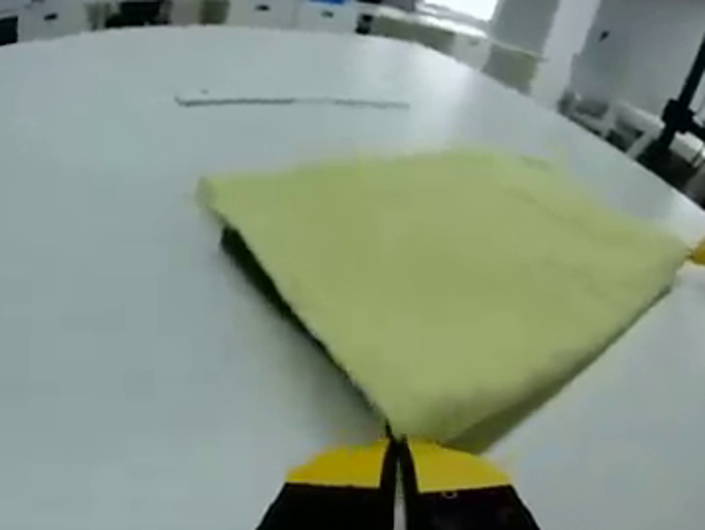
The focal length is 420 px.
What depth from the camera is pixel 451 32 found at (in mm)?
2557

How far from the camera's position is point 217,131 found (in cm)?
34.3

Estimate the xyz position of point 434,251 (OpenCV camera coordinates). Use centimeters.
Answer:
(4.6, -0.8, 23.5)

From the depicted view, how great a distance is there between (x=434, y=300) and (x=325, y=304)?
53mm

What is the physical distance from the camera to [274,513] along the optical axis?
0.076m

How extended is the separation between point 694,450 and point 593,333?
0.096 meters

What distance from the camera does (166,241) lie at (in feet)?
0.706

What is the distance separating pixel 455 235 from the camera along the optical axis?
253 mm

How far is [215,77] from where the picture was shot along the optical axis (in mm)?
472

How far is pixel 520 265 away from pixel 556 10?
4.029 m

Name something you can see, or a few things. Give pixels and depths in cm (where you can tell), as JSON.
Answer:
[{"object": "white bench", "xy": [4, 335]}, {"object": "yellow-green garment", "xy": [448, 276], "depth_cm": 21.8}]

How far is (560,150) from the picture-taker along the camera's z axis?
1.708 ft

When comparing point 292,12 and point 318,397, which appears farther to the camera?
point 292,12

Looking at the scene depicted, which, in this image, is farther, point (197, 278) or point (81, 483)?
point (197, 278)

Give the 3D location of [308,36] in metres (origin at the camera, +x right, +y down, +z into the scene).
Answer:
(-0.111, -0.514, 0.845)

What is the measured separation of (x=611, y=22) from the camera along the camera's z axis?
3375mm

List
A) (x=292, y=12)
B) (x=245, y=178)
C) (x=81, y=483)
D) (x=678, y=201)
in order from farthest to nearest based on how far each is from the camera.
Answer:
(x=292, y=12) → (x=678, y=201) → (x=245, y=178) → (x=81, y=483)

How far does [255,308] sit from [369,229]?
0.279 feet
